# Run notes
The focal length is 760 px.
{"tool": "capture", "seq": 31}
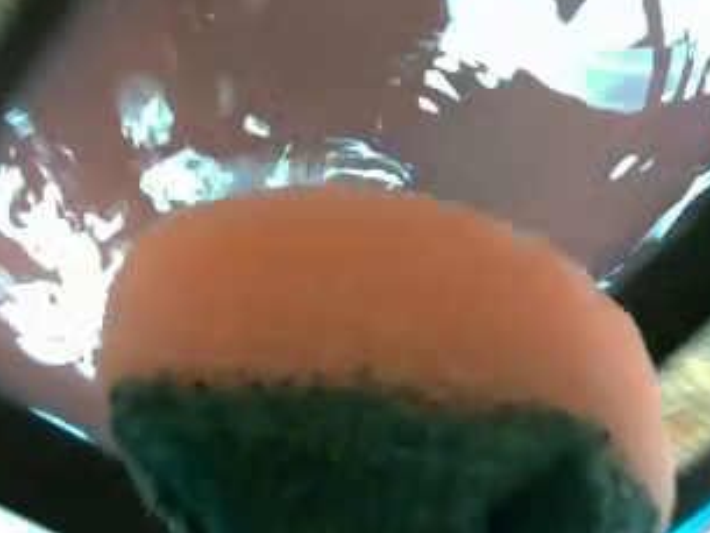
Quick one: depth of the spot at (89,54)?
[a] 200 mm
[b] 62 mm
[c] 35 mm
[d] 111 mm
a
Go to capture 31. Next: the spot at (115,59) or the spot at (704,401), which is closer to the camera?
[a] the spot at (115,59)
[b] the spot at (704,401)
a
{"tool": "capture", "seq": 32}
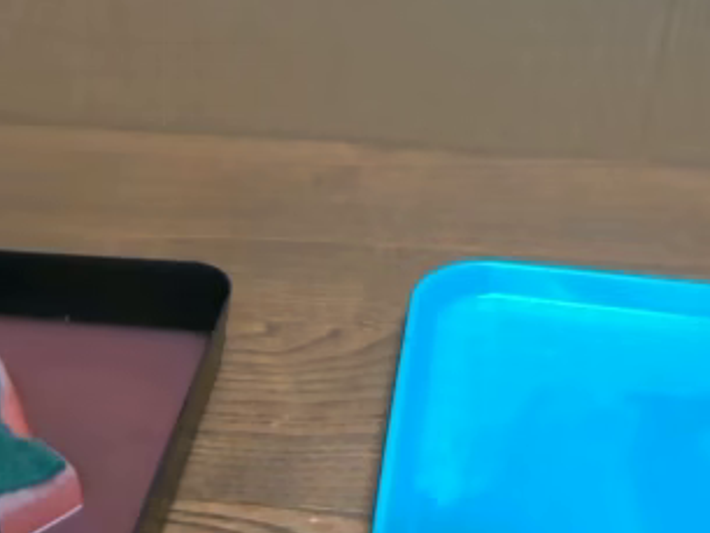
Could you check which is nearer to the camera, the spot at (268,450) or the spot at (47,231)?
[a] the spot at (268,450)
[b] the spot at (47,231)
a
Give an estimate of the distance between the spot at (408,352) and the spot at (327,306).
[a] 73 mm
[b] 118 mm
a
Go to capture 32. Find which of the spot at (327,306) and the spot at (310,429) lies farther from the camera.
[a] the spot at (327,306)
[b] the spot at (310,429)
a
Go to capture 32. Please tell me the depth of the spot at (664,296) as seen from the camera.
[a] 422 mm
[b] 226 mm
a
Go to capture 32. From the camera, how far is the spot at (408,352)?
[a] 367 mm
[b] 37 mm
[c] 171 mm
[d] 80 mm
a
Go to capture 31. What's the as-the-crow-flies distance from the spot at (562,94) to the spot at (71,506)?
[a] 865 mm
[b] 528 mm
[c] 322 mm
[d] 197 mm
d
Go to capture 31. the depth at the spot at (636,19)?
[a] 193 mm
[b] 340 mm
a
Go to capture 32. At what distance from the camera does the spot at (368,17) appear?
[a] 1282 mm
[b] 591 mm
b
